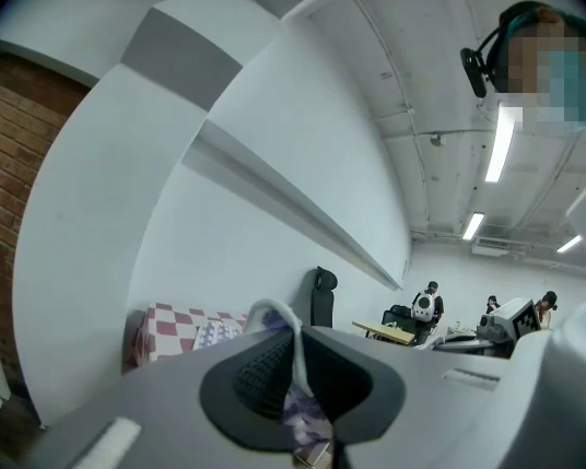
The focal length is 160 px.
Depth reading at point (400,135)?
182.7 cm
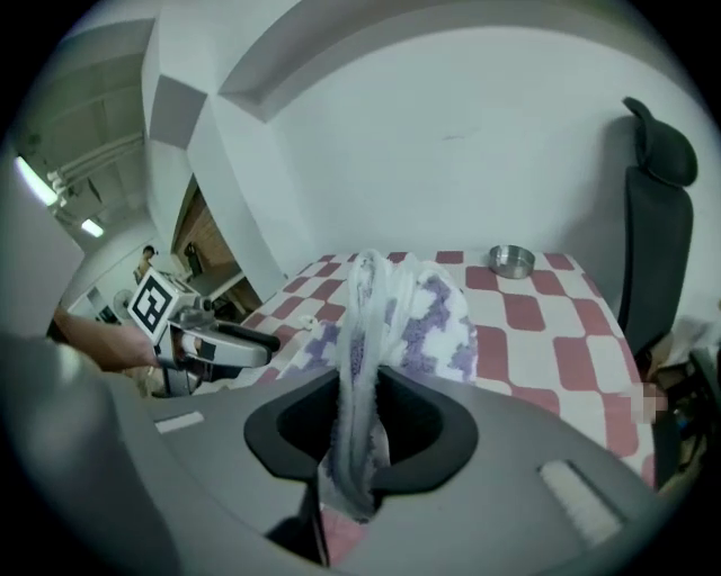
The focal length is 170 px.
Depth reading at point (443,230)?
43.8 cm
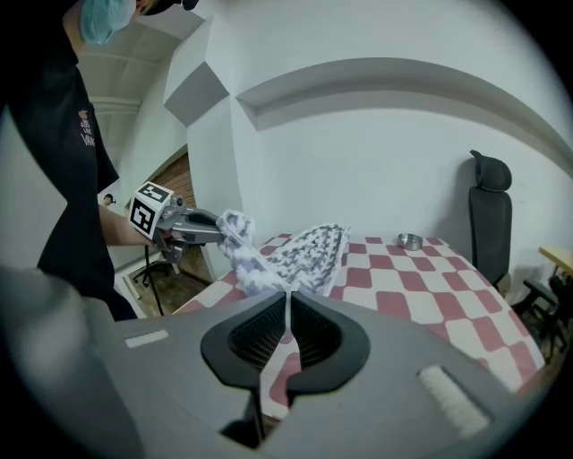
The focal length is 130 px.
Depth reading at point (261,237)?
72.3 cm
